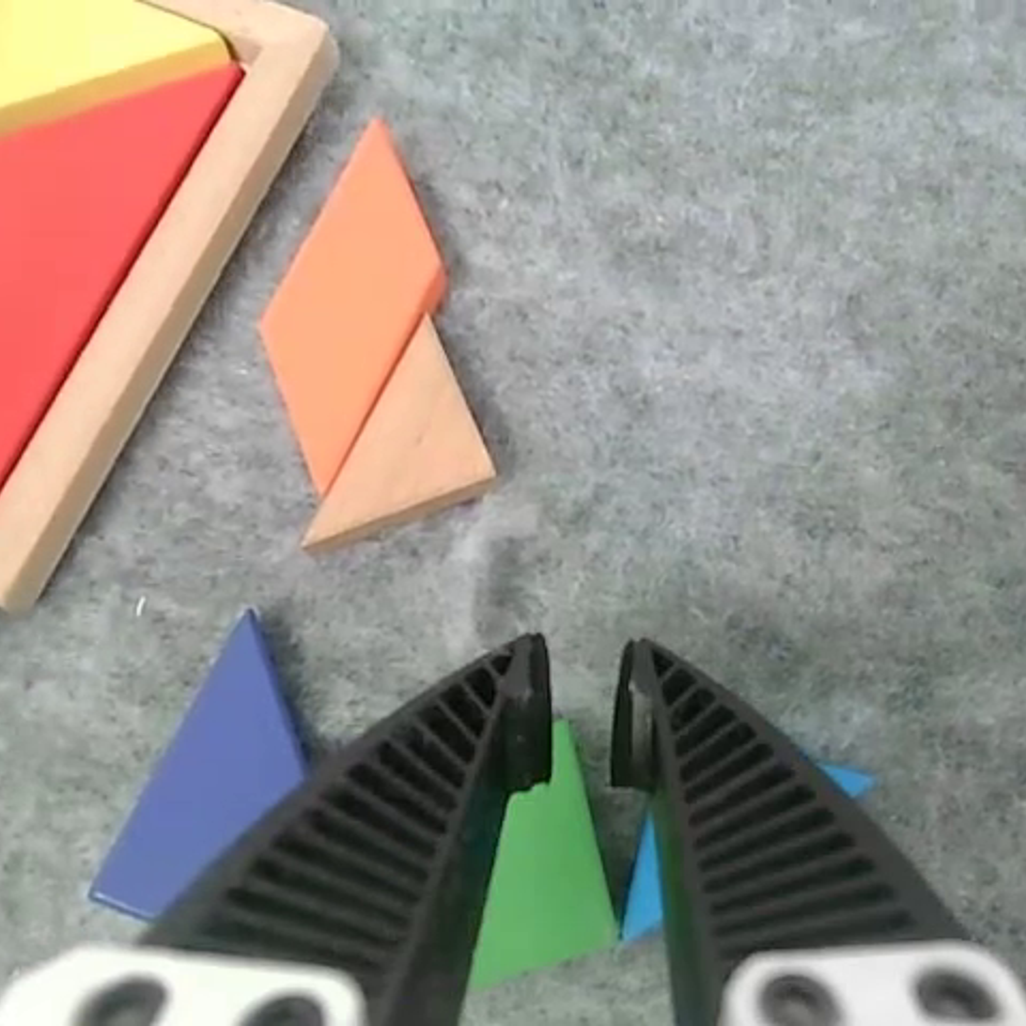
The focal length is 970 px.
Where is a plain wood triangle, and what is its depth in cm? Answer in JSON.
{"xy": [415, 460], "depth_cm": 17.4}
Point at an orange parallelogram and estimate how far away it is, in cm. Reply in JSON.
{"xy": [358, 300], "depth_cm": 18.2}
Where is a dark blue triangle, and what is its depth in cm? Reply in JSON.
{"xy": [206, 783], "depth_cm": 15.6}
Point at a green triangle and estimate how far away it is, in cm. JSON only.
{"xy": [550, 877], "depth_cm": 15.7}
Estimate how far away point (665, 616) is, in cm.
17.7
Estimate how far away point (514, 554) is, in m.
0.18
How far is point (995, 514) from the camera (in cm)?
18.5
